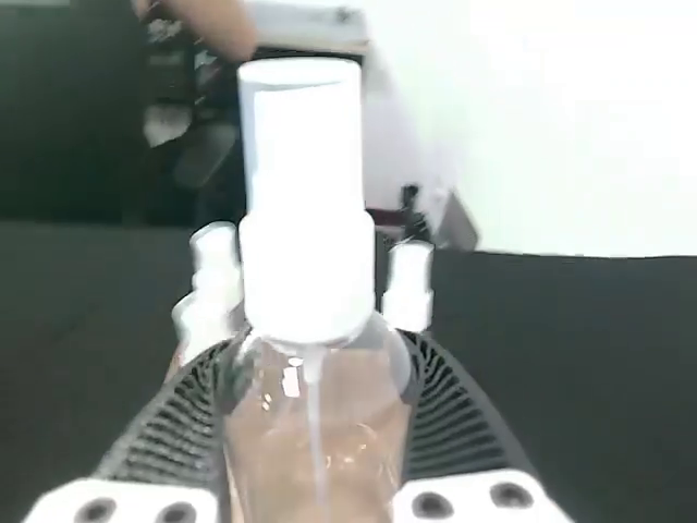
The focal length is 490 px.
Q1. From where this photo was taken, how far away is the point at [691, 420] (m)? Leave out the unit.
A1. 0.34

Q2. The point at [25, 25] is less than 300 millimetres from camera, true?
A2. no

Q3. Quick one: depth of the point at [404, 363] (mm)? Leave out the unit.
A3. 107

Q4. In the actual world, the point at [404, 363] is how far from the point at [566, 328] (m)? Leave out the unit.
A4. 0.35

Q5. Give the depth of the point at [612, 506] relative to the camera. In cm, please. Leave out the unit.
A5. 29

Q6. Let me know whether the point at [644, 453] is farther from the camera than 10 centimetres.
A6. yes

